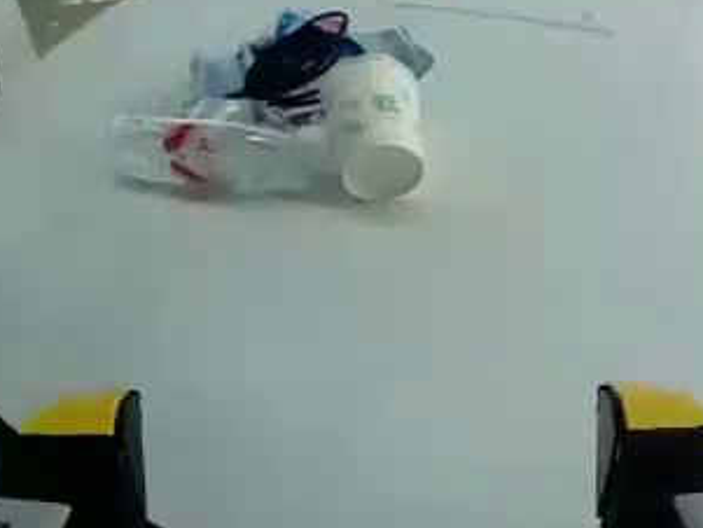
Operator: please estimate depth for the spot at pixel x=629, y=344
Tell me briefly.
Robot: 23.8cm or so.
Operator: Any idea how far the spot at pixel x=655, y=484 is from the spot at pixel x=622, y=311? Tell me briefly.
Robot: I'd say 20.5cm.
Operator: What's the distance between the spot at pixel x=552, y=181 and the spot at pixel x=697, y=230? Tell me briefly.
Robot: Straight line: 11.2cm.
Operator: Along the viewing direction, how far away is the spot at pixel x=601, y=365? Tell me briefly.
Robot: Depth: 23.3cm.
